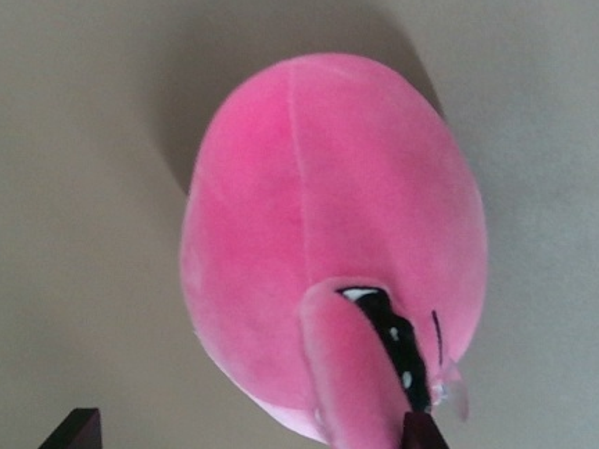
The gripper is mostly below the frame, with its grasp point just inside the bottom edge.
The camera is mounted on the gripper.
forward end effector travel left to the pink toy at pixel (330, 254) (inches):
0.8
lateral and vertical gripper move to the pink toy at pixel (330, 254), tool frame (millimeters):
right 25, up 57
